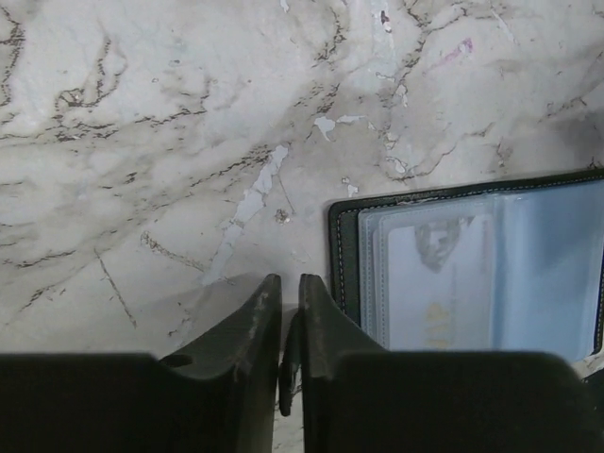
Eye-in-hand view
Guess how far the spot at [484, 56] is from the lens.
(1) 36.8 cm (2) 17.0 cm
(2) 17.0 cm
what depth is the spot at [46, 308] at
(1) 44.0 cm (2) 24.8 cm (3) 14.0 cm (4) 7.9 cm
(3) 14.0 cm
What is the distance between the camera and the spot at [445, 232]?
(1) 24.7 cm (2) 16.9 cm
(2) 16.9 cm
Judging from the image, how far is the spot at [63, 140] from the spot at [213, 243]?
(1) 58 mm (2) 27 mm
(1) 58 mm
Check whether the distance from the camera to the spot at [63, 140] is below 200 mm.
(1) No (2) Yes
(2) Yes
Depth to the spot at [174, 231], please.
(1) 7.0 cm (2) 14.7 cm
(2) 14.7 cm
